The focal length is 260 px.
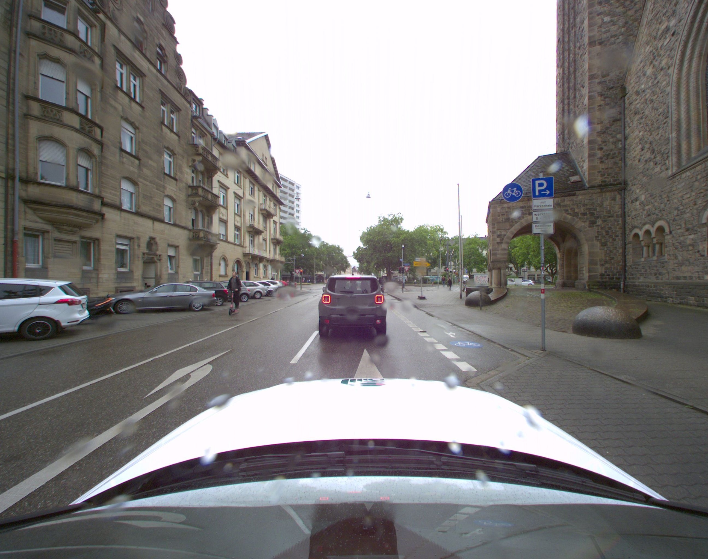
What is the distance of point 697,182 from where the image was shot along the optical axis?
10.6 meters

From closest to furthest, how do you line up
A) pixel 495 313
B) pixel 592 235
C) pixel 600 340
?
pixel 600 340 → pixel 495 313 → pixel 592 235

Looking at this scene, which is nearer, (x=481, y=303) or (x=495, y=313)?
(x=495, y=313)

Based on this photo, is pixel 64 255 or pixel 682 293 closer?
pixel 682 293

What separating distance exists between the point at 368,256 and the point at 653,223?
6410 centimetres

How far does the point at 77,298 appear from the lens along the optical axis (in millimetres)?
7511

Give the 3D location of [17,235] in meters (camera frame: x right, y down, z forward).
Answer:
(-14.16, -1.75, 10.99)

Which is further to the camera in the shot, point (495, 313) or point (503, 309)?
point (503, 309)

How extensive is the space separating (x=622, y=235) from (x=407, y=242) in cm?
5658

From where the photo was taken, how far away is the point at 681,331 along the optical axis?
21.7ft

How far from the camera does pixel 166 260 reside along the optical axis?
65.2 ft

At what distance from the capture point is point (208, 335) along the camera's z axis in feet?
24.6

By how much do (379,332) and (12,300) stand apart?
9.28 meters

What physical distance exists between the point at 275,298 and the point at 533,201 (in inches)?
878

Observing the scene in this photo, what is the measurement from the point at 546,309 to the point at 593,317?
4.88m

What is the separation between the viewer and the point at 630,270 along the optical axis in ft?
50.0

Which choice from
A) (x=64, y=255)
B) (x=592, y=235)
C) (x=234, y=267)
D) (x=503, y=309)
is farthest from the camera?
(x=234, y=267)

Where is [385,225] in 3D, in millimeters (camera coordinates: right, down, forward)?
(7382, -14426, 74425)

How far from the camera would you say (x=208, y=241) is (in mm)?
23452

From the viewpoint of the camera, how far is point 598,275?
16.3 meters

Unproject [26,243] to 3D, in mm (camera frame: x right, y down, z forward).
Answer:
(-14668, -1527, 11703)

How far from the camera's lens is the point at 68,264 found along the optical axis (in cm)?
1301

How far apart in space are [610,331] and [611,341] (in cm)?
57
